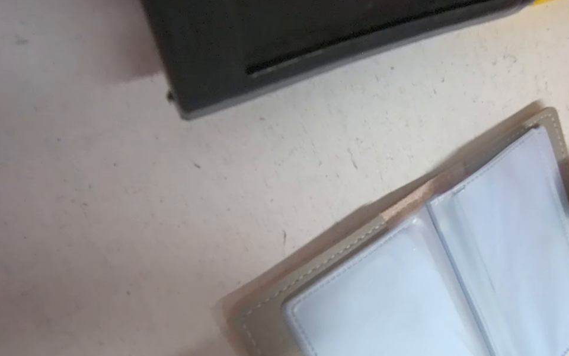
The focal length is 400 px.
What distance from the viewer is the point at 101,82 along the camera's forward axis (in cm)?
12.3

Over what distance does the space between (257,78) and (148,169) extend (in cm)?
4.2

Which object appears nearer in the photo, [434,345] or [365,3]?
[365,3]

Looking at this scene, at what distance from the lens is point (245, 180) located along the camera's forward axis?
0.424 feet

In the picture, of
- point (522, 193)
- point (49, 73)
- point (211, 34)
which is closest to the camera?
point (211, 34)

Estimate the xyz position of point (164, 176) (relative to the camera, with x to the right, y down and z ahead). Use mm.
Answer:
(-31, 1, 124)

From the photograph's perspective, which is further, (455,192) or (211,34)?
(455,192)

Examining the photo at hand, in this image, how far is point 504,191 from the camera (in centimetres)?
14.0

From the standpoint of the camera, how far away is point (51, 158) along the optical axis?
0.119 meters

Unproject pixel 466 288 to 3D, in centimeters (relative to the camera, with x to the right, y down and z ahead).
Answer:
(6.7, 3.8, 13.5)

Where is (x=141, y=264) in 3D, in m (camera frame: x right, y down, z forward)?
(-0.037, 0.023, 0.121)

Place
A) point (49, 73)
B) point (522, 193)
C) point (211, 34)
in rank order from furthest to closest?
point (522, 193) > point (49, 73) > point (211, 34)

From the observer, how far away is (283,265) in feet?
0.427

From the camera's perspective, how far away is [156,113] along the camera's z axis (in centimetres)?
12.5

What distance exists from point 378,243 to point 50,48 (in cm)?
9.8

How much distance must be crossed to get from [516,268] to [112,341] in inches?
5.42

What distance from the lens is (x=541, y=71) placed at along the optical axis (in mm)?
165

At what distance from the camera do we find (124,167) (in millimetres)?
122

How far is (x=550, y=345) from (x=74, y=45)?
189 mm

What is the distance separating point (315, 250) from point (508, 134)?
0.093 meters

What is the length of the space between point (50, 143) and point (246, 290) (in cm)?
5.9

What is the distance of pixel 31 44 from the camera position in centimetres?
12.0
